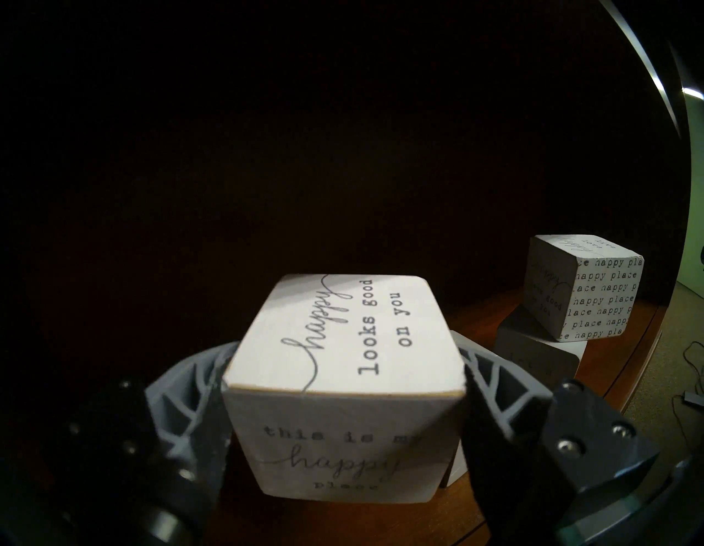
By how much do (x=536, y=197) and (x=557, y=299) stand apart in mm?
380

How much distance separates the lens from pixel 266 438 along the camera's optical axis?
88 millimetres

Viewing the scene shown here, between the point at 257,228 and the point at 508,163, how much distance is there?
427mm

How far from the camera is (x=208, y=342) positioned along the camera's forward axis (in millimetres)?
310

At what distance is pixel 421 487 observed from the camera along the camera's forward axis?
10.4cm

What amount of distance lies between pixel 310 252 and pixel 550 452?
308 millimetres

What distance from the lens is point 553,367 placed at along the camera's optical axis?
20.6 centimetres

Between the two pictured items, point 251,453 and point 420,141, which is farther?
point 420,141

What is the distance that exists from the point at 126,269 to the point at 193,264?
69mm

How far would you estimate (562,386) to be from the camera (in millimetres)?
67

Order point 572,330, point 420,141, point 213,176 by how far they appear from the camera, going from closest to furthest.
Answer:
point 572,330
point 213,176
point 420,141

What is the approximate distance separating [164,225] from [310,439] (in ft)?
0.872

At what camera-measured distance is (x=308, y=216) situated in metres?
0.319

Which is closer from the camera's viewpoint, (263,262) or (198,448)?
(198,448)

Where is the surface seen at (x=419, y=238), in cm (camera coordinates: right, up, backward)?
(10.5, 5.0, -40.0)

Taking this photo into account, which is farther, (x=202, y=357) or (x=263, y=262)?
(x=263, y=262)

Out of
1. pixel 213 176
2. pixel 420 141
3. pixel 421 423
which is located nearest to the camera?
pixel 421 423

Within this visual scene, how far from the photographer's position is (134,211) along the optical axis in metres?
0.239

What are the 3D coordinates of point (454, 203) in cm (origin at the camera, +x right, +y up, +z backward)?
(16.4, 10.6, -41.0)

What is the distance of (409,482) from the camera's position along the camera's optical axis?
0.101 metres

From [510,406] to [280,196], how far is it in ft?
0.937

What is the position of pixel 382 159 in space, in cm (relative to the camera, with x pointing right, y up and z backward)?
(4.3, 14.4, -33.8)

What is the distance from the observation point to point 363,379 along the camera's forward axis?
8.3 cm
